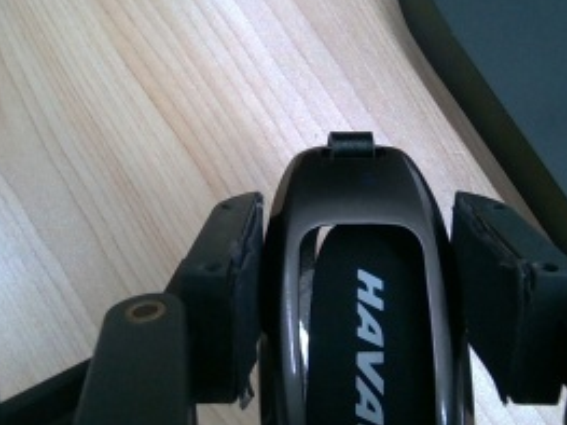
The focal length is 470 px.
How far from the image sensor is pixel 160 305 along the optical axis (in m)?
0.07

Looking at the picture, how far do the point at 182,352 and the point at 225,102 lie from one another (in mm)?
151

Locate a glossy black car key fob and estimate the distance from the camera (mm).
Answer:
(365, 290), 88 mm

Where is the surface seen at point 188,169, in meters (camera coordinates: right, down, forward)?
(-0.039, -0.018, 0.195)

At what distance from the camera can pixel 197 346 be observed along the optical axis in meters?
0.08

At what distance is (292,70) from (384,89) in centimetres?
4.1

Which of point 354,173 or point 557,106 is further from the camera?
point 557,106

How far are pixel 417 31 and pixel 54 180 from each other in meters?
0.16

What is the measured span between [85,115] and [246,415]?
13.8cm

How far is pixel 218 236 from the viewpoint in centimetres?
8.5

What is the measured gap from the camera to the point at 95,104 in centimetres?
19.8

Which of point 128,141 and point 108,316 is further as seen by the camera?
point 128,141

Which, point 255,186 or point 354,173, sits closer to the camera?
point 354,173

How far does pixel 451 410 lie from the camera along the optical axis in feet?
0.26

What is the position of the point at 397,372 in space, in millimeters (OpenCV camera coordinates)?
(21, 29, 83)

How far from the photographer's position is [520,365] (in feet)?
0.24

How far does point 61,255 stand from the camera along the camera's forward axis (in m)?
0.19

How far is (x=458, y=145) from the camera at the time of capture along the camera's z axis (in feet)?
0.65
